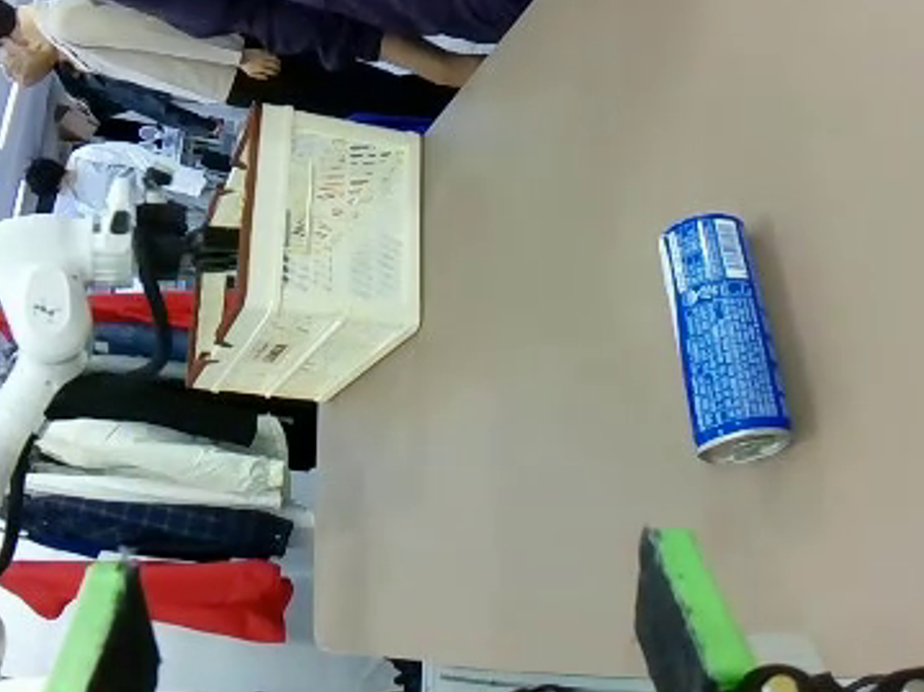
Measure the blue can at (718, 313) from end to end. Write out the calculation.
Actual span ≈ 13.8 cm
Edges: (699, 216), (748, 460)
Span in the image = √((748 − 699)² + (460 − 216)²) = 249 px
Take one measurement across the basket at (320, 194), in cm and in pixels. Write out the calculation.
Actual span ≈ 19.4 cm
Edges: (243, 248), (417, 271)
Span in the image = √((417 − 243)² + (271 − 248)²) = 176 px
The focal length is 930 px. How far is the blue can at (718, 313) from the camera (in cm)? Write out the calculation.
Distance = focal length × actual span / span in the image = 930 × 13.8 / 249 = 51.5 cm
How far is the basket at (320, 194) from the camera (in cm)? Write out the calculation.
Distance = focal length × actual span / span in the image = 930 × 19.4 / 176 = 102.5 cm
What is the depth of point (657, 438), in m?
0.585
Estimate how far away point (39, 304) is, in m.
0.969
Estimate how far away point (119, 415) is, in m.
2.194
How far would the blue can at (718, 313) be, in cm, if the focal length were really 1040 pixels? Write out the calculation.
Distance = focal length × actual span / span in the image = 1040 × 13.8 / 249 = 57.6 cm
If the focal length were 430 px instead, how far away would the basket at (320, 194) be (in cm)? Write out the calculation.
Distance = focal length × actual span / span in the image = 430 × 19.4 / 176 = 47.4 cm
